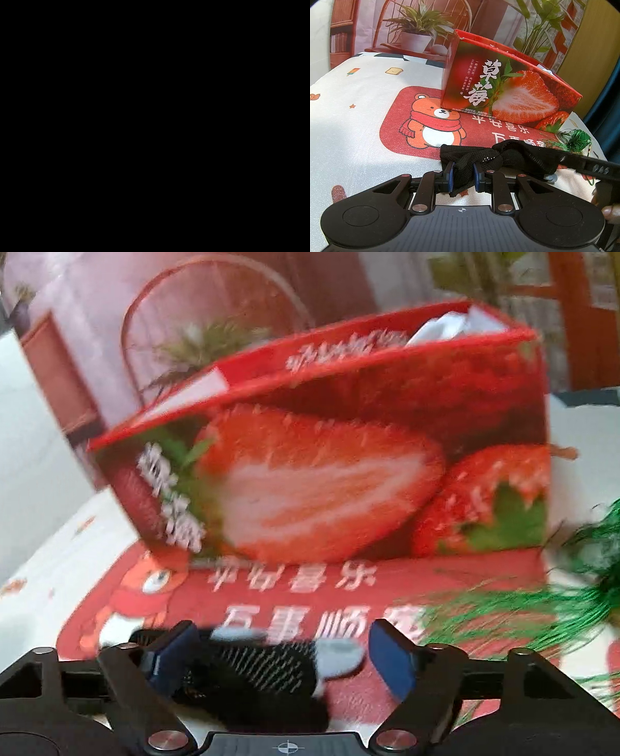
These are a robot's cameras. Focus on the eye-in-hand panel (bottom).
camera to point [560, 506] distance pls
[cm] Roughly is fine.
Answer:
24
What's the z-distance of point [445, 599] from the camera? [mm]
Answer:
207
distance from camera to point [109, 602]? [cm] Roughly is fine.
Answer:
32
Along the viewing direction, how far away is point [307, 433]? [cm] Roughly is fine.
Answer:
22
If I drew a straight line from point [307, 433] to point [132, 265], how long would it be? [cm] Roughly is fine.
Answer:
66
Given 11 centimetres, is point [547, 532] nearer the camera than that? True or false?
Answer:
False.
